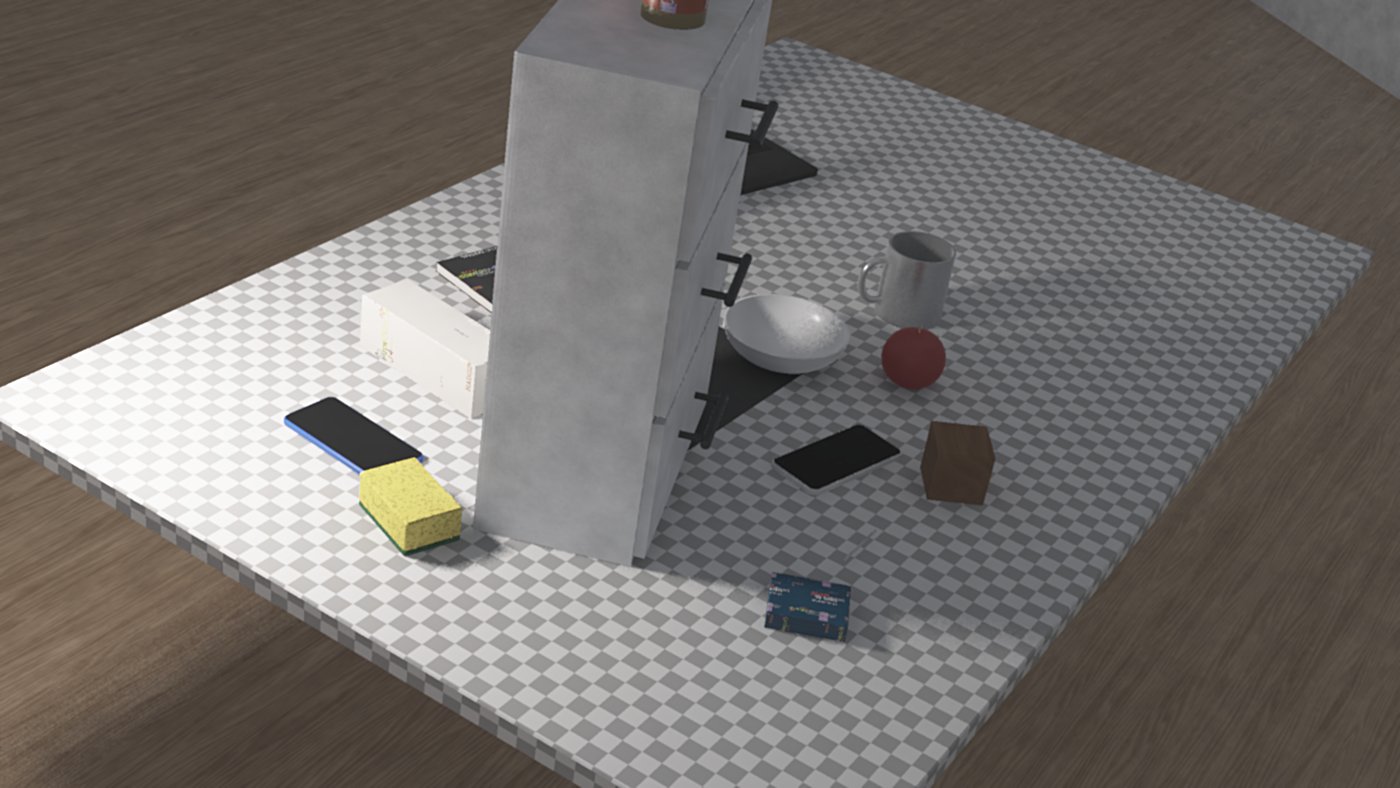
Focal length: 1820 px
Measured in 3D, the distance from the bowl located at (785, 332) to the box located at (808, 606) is 0.56 m.
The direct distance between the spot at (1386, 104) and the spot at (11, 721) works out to 4.18 m.
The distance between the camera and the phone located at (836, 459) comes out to 2.02 m.
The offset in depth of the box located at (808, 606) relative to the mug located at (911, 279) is -0.51 m.
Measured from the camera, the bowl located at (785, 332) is 2.25 m away.
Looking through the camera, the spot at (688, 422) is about 1.94 m away.
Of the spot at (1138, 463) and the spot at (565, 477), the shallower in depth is the spot at (565, 477).
